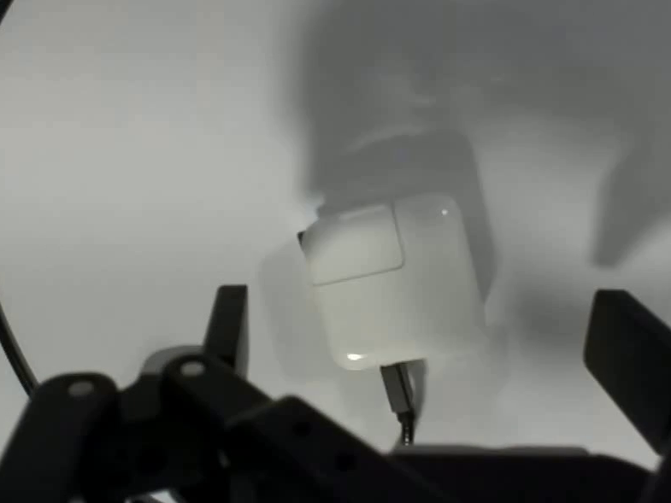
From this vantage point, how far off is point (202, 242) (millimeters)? 214 millimeters
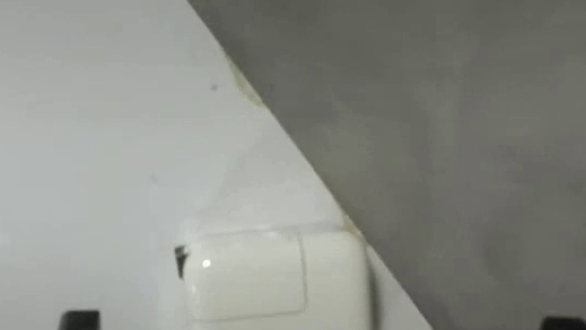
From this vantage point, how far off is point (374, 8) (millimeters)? 230 millimeters
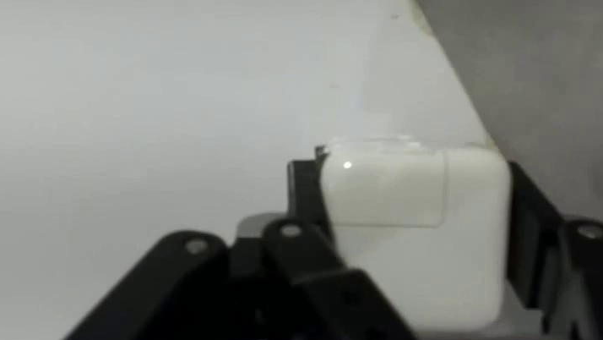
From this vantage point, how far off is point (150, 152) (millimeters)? 199 millimeters
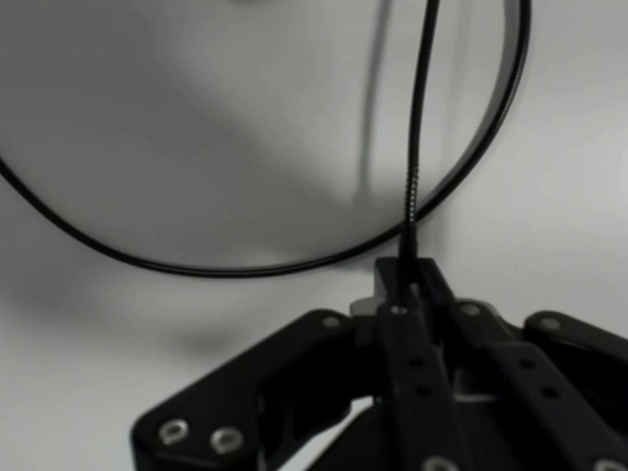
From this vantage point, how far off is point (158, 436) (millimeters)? 83 millimeters
